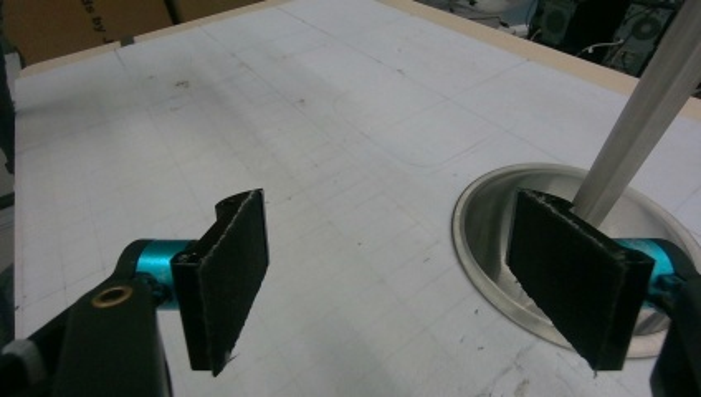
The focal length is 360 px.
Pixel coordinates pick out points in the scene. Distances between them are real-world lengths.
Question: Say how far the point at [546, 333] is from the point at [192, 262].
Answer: about 187mm

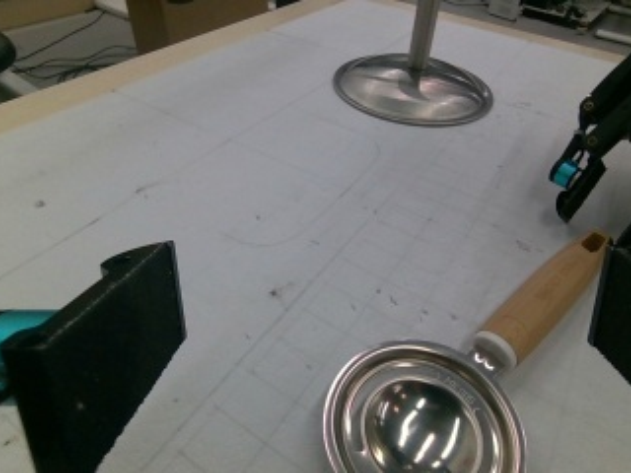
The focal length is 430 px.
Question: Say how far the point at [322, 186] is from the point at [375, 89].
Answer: about 148mm

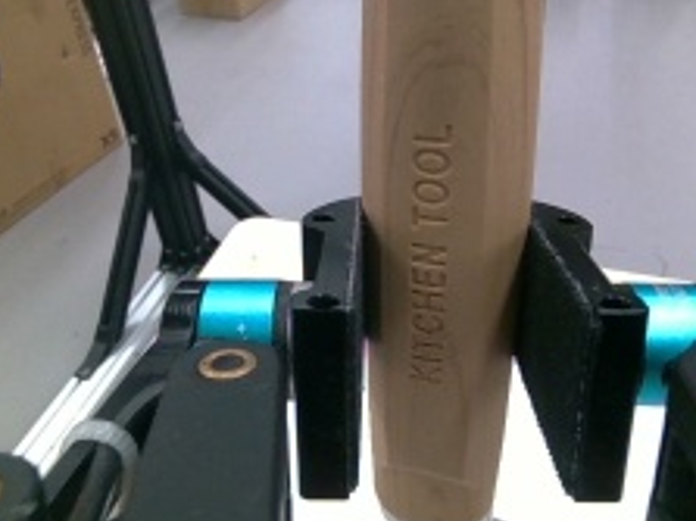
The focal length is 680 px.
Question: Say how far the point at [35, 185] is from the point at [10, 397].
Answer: about 643mm

